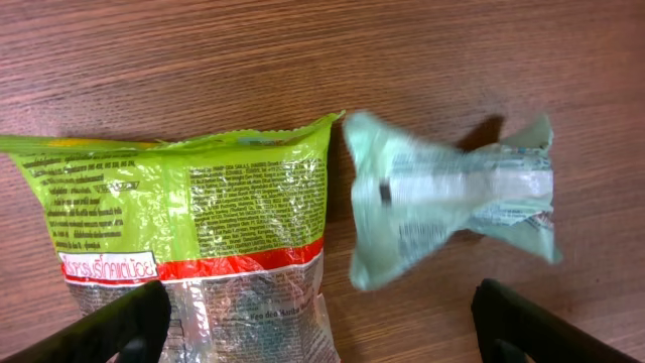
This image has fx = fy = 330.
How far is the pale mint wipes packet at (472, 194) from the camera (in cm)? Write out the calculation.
Real size ≈ 9.9 cm
Endpoints: (352, 201), (552, 191)
Size in pixels = √((552 - 352)² + (201 - 191)²) = 200 px
Distance from the camera = focal length · real size / size in pixels = 330 · 9.9 / 200 = 16.3 cm
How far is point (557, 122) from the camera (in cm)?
19.9
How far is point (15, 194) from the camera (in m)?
0.156
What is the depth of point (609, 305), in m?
0.227
